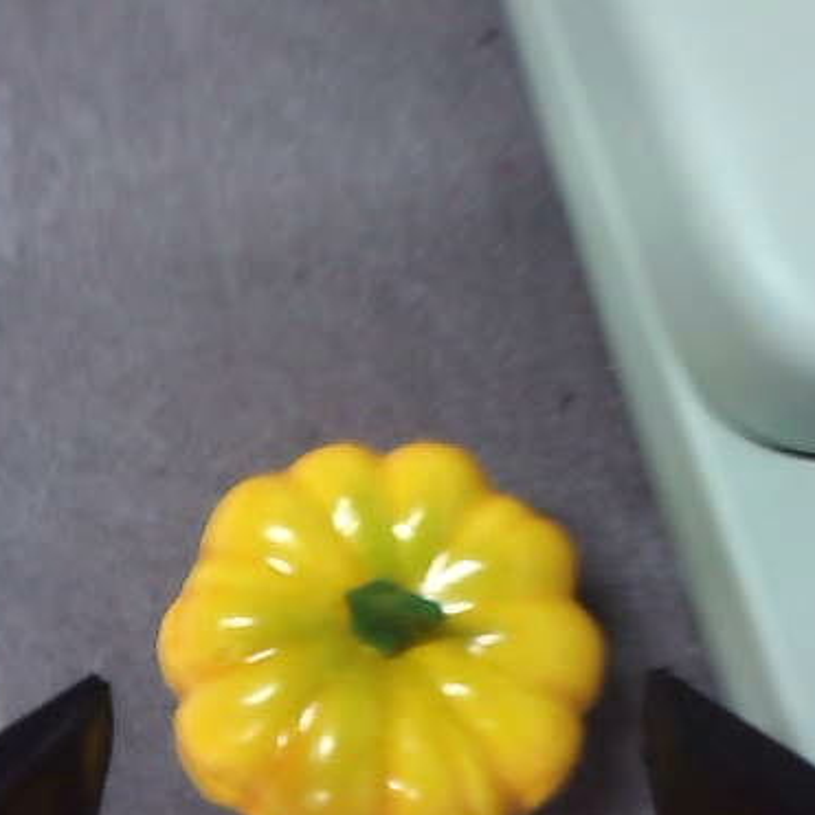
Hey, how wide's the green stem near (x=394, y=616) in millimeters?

10 millimetres.

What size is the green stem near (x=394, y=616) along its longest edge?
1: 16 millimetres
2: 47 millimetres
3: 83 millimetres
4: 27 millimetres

1

